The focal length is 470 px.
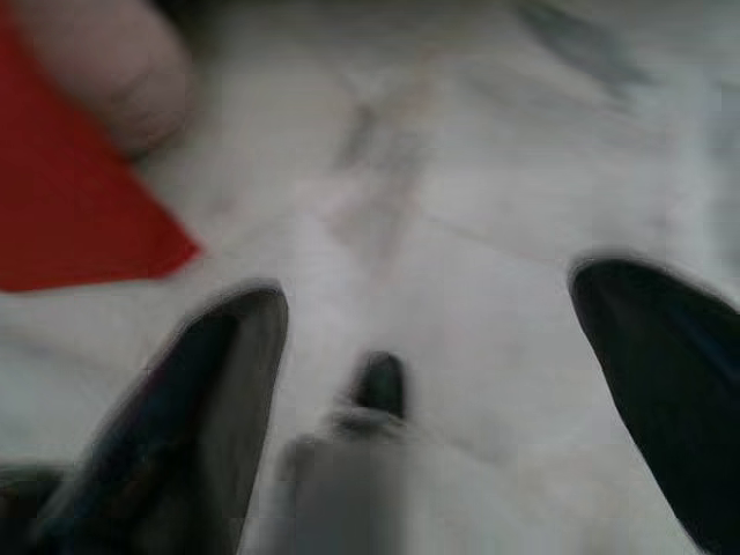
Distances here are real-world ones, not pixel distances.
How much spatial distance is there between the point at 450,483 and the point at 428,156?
18.24 inches

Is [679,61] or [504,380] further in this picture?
[679,61]

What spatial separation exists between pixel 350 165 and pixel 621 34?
54.9cm

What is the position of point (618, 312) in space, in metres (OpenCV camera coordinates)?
(0.045, 0.007, 0.083)

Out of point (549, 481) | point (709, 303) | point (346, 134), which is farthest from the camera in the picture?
point (346, 134)

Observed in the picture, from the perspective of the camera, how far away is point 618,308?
83 mm

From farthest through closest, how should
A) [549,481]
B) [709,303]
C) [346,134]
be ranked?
[346,134], [549,481], [709,303]

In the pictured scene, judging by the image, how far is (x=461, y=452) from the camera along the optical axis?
0.622 m

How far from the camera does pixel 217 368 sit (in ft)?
0.209

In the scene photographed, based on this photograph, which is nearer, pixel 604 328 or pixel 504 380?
pixel 604 328

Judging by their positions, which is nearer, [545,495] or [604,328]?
[604,328]

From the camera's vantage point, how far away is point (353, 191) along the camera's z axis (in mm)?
678

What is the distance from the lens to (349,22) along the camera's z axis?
2.630 ft

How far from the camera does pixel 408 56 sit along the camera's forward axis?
77.8 centimetres

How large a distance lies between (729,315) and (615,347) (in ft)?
0.069

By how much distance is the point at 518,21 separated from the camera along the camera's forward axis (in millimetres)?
803

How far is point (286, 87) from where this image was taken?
78.9 cm

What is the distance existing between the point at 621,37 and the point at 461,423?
2.356 feet

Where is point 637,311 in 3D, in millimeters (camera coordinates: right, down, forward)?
(45, 7, 77)

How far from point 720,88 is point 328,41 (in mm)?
686

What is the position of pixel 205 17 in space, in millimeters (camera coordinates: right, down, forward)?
(-290, -449, 818)

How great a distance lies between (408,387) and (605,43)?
687 millimetres

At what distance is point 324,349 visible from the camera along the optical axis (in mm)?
639
